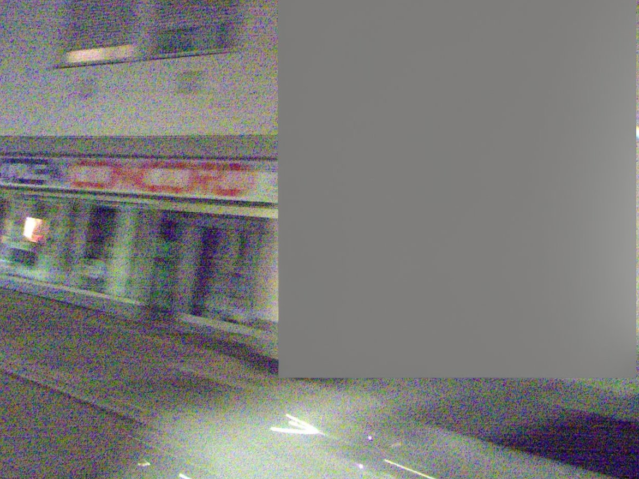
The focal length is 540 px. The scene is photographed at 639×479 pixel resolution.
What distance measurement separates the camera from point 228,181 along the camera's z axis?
10175mm

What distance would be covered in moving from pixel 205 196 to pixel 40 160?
201 inches

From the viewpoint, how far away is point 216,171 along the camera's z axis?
10.4 meters

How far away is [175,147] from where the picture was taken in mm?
9944

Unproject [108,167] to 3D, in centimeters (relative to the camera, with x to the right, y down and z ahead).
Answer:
(-454, -148, 1175)

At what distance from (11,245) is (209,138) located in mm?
7523

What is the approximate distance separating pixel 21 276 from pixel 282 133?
9.36 metres

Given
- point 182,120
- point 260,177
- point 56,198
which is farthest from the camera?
point 56,198

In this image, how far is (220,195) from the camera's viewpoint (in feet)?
33.6

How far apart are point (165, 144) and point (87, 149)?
262 centimetres

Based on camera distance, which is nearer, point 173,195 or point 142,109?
point 142,109

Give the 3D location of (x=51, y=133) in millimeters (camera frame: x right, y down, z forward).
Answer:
(-5268, -1982, 10733)

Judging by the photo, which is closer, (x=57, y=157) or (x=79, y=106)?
(x=79, y=106)

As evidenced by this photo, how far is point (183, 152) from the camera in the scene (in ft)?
33.9

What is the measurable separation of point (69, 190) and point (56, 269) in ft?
6.49

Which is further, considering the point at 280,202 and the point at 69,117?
the point at 69,117

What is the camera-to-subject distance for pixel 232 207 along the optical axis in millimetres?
10272

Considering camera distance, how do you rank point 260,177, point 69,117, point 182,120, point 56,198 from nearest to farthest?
point 182,120, point 260,177, point 69,117, point 56,198

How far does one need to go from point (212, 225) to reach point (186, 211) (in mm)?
920

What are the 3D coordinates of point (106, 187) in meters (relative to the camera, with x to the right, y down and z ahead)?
(-4.59, -1.06, 11.72)

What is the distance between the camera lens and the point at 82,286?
39.9 feet

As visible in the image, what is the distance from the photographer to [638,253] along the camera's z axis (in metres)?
5.31

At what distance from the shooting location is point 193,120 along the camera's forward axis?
9.06 m
